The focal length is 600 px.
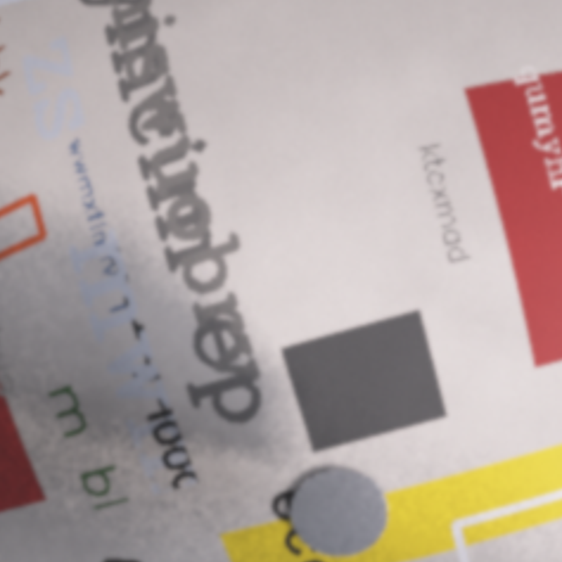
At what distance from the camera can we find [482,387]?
13.7cm

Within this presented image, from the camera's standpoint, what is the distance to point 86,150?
14.5 centimetres

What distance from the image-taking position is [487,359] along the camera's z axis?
13.6 cm

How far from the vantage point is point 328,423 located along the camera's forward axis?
0.141 m

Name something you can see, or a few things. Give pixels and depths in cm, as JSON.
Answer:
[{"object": "coin", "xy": [340, 511], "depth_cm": 14.0}]

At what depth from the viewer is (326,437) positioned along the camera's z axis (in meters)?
0.142

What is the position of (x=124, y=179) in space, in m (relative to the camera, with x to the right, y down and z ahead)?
(-0.038, -0.026, 0.144)

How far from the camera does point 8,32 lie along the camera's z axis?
0.478 feet

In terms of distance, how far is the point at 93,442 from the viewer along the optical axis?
0.149m

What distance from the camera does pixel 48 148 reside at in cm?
14.6

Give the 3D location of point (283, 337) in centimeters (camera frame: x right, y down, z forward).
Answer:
(0.1, 1.3, 14.2)
